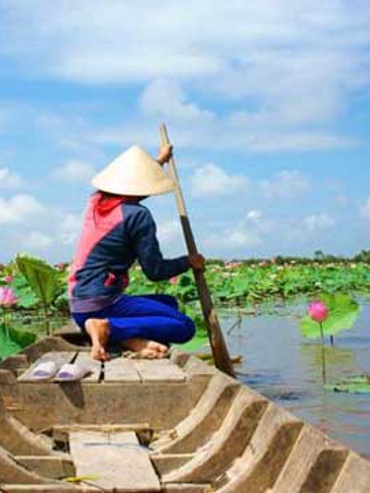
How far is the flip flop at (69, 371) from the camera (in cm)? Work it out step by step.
Endpoints: (56, 372), (89, 372)
Real span ≈ 13.7 cm
Span in pixels = 89 - 56 = 33 px
Focal length ≈ 840 px
Depth = focal length × real span / span in pixels = 840 × 13.7 / 33 = 348.7 cm
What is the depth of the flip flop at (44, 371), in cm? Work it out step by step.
Endpoints: (31, 371), (58, 368)
Real span ≈ 11.6 cm
Span in pixels = √((58 - 31)² + (371 - 368)²) = 27 px
Depth = focal length × real span / span in pixels = 840 × 11.6 / 27 = 360.9 cm
